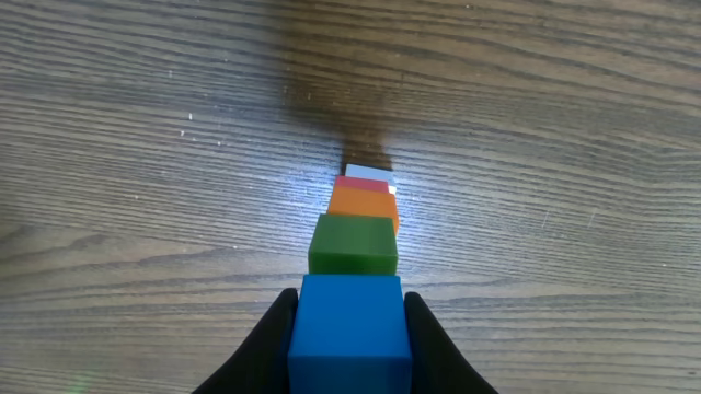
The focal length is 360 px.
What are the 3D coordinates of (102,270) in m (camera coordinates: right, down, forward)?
(-0.161, 0.046, 0.232)

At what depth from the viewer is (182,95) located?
7.45 inches

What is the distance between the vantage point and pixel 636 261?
0.21 m

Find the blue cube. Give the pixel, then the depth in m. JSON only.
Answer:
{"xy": [351, 317], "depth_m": 0.079}

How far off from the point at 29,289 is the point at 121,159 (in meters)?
0.12

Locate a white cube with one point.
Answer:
(368, 173)

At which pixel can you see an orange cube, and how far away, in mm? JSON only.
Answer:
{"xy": [364, 205], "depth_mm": 135}

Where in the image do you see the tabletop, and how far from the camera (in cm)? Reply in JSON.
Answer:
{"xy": [130, 164], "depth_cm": 20.4}

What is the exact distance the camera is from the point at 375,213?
0.424 feet

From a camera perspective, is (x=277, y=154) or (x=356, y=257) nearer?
(x=356, y=257)

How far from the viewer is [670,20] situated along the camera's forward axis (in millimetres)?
168

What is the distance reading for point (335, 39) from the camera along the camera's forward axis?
177 mm

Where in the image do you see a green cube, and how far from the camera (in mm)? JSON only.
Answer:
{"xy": [353, 246], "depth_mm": 105}

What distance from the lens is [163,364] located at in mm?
260

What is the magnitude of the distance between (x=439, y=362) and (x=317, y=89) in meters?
0.15

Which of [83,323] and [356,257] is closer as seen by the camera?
[356,257]

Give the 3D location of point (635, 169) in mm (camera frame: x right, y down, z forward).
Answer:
(157, -17, 194)

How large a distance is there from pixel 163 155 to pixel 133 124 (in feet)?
0.07

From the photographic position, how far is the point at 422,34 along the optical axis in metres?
0.17

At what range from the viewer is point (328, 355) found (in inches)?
2.77

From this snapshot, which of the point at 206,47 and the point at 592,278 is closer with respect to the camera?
the point at 206,47

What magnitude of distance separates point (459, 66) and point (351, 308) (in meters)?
0.14
